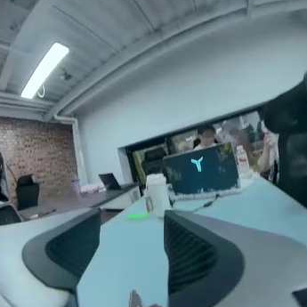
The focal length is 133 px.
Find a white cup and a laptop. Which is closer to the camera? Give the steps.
White cup: pixel (157, 192), depth: about 50.4 cm
Laptop: pixel (204, 168), depth: about 59.0 cm
Comparison: 50.4 < 59.0
Answer: white cup
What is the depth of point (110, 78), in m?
1.94
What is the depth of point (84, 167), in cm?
253.7
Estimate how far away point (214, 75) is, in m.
1.61
